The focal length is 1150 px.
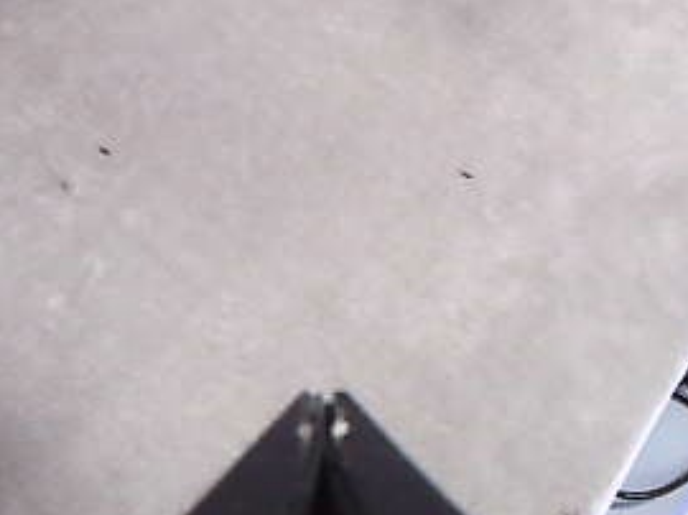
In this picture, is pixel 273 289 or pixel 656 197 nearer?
pixel 273 289

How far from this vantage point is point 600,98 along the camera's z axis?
1.888 ft

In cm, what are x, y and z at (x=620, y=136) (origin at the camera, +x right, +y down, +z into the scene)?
(13.5, -5.9, 56.6)

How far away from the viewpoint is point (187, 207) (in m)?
0.490

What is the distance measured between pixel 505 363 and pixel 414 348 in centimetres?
4.0

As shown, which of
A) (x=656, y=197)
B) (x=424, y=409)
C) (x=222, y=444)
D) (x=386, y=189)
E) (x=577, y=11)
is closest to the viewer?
(x=222, y=444)

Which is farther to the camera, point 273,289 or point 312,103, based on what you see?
point 312,103

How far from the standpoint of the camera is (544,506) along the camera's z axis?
46.6 centimetres

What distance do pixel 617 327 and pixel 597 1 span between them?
0.630 ft

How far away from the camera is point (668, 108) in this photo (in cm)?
58.3

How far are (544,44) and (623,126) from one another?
58 mm

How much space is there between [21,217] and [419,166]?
17.8cm

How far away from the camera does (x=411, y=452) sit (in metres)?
0.463

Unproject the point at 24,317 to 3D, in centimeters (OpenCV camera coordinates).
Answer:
(-12.4, 2.3, 44.9)

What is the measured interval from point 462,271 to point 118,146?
0.160m

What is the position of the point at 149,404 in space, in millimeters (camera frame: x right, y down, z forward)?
(-75, 56, 444)

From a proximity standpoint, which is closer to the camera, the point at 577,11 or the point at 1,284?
the point at 1,284

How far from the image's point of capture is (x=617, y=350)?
1.666 feet

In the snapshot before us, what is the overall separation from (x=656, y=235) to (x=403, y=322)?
137 mm

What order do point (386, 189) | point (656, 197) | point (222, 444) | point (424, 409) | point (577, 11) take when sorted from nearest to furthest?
1. point (222, 444)
2. point (424, 409)
3. point (386, 189)
4. point (656, 197)
5. point (577, 11)

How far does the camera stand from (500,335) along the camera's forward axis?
498 millimetres

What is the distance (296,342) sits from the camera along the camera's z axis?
18.60 inches

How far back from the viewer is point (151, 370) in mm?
451
